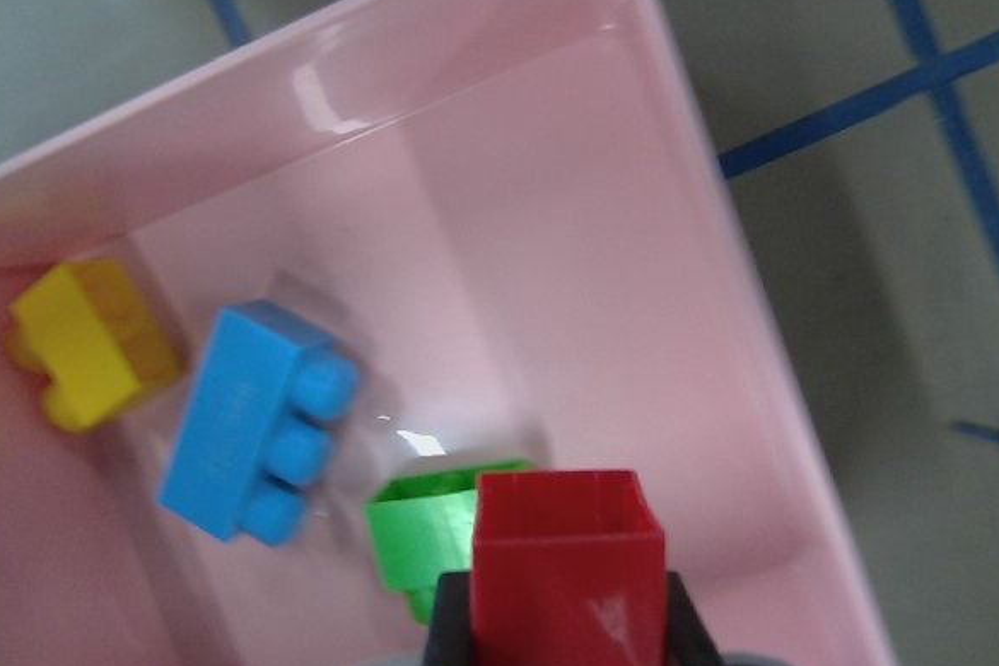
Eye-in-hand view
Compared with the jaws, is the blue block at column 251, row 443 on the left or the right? Left, that's it.
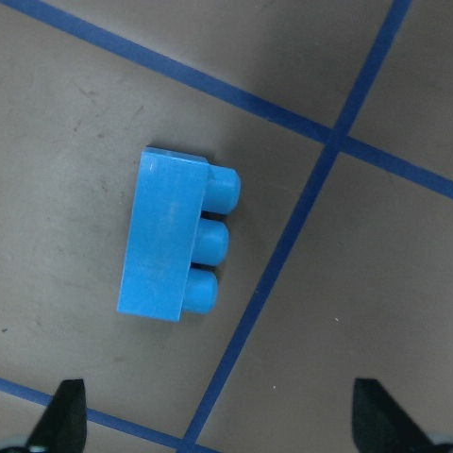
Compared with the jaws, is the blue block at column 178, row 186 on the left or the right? Left, that's it.
